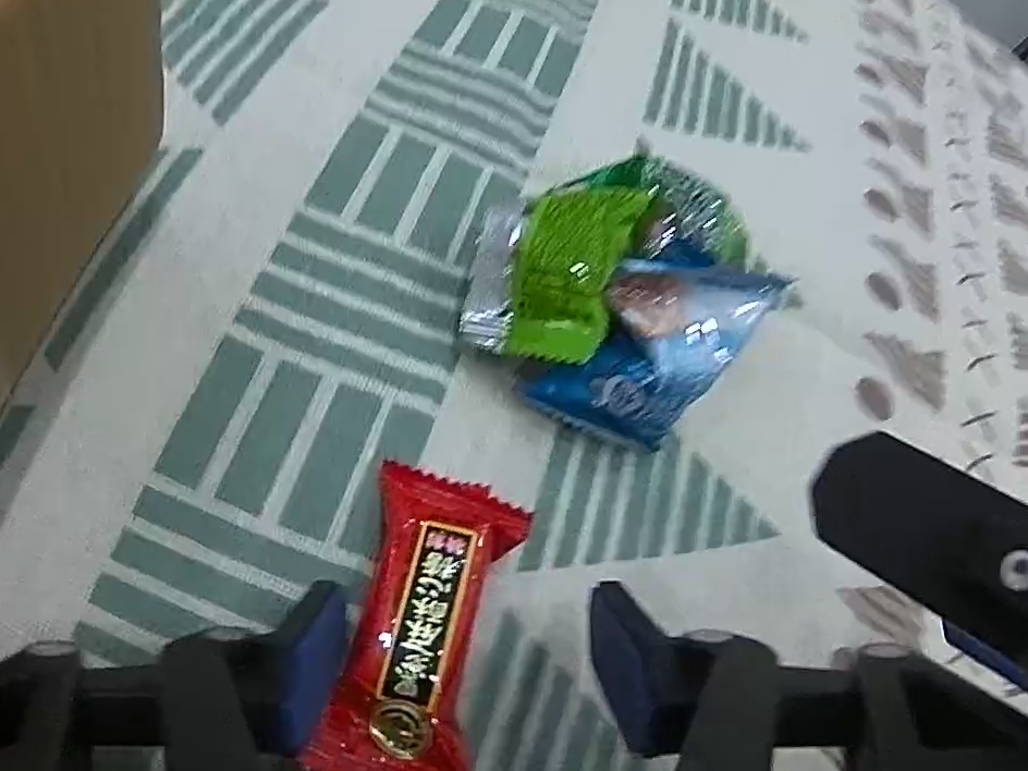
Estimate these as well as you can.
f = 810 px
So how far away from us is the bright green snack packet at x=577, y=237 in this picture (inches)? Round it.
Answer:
7 inches
